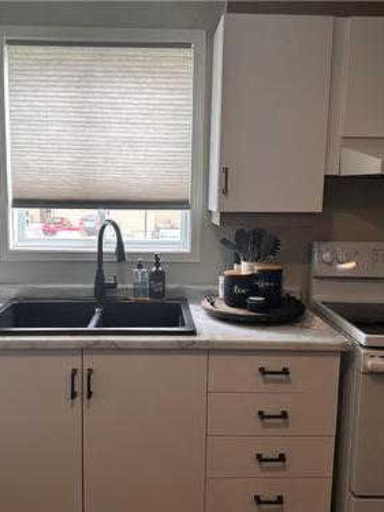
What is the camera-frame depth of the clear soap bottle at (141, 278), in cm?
210.4
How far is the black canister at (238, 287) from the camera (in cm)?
188.5
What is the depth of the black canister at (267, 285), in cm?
186.6
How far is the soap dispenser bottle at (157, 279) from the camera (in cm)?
209.2
